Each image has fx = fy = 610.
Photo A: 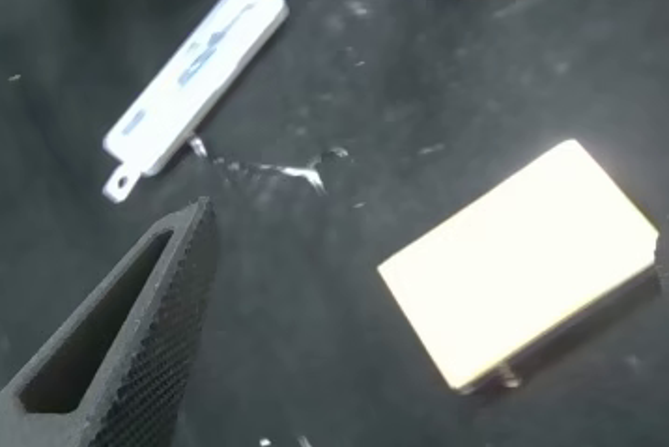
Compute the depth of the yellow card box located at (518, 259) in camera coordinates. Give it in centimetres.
Around 24.1 cm.
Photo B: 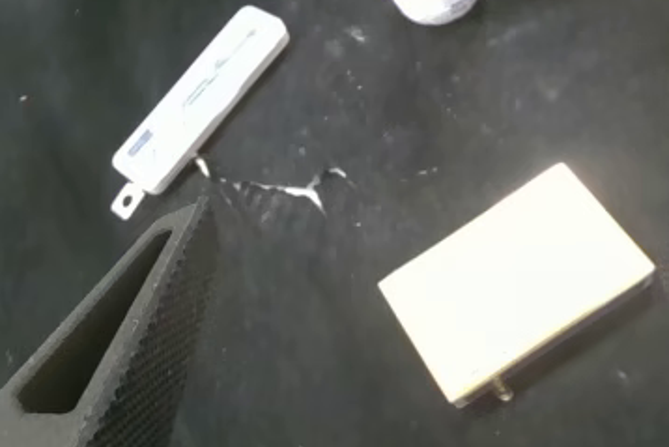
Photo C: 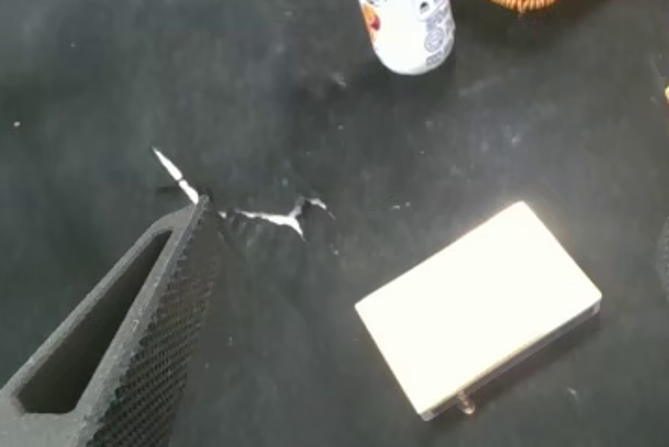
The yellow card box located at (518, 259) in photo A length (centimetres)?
Around 9.8 cm.
